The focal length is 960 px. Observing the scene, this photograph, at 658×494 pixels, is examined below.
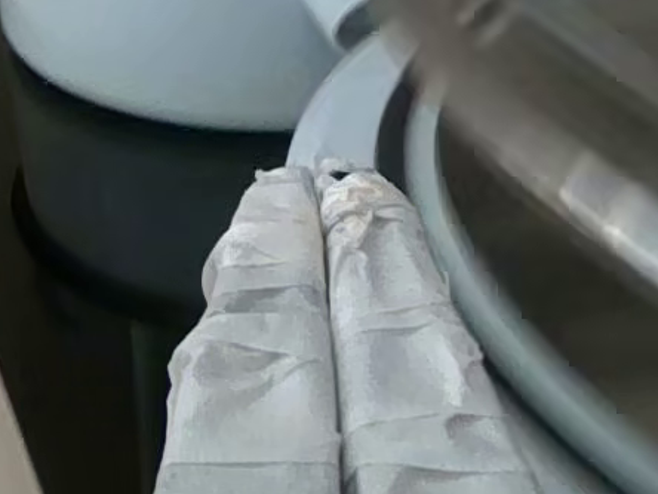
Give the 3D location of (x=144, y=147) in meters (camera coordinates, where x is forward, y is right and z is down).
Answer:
(0.471, -0.093, -0.050)

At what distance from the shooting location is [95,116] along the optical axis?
49.6 cm

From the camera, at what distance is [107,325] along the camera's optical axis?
1.177 ft

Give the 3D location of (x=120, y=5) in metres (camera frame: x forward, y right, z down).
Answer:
(0.445, -0.100, -0.115)

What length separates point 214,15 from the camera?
434 mm

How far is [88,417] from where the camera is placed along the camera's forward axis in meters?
0.319

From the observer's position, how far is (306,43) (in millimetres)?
440

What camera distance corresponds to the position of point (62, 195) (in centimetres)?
43.3

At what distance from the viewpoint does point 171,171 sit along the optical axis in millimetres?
452

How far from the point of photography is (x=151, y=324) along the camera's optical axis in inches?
14.15

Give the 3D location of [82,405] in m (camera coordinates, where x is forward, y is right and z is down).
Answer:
(0.324, -0.086, 0.055)

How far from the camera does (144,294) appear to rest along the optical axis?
0.375m
